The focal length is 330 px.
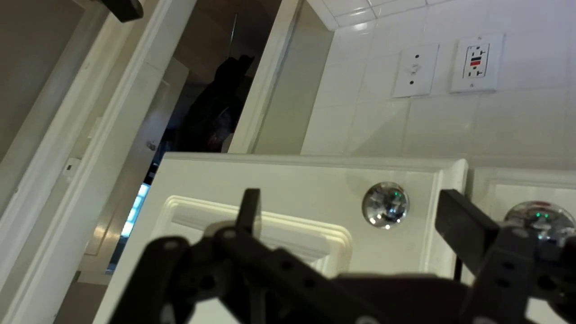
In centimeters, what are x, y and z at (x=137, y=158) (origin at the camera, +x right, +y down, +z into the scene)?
(-137.1, -3.7, 297.9)

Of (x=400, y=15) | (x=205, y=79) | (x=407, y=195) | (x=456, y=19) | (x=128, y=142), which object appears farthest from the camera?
(x=205, y=79)

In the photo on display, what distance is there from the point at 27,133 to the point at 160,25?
1563 mm

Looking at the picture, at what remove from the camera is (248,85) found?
7.713ft

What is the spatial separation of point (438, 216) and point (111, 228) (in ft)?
10.34

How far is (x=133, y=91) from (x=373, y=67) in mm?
1242

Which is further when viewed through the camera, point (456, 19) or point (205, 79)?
point (205, 79)

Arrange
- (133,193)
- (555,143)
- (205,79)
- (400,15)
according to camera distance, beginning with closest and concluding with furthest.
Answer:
(555,143) → (400,15) → (133,193) → (205,79)

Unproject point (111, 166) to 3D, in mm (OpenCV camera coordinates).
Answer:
(-798, 20, 1479)

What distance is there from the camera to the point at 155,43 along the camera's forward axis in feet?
5.34

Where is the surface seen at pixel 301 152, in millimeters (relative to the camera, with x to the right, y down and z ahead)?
(28, -22, 741)

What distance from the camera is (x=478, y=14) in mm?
623

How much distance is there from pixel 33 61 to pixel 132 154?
38.51 inches

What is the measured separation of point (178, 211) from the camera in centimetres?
38.2

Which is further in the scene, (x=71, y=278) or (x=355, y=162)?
(x=71, y=278)

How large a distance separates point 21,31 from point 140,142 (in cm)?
114.4

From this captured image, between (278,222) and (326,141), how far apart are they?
0.45 meters

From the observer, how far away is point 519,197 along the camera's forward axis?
19.2 cm

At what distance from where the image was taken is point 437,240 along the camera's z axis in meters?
0.20

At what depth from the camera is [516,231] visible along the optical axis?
115 mm

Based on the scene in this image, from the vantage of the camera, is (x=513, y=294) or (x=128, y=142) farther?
(x=128, y=142)

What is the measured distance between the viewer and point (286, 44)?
0.94 metres

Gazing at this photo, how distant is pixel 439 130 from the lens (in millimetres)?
576
